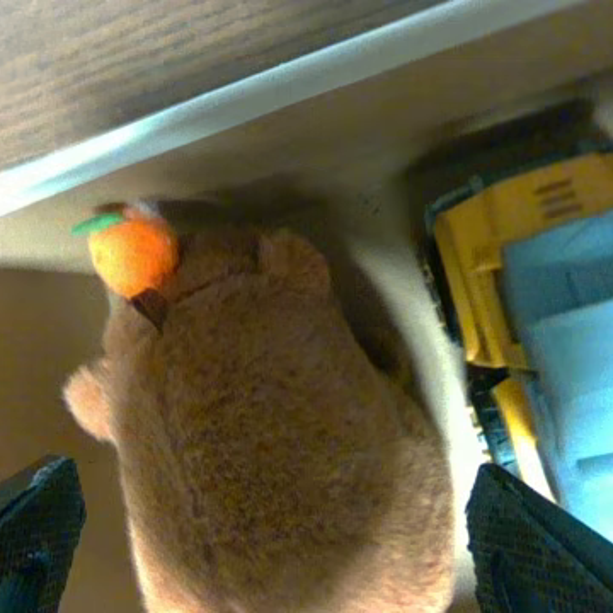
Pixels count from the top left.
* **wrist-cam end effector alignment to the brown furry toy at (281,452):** Right by 0.3cm / up by 0.2cm.
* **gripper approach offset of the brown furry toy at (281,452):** 1.1cm.
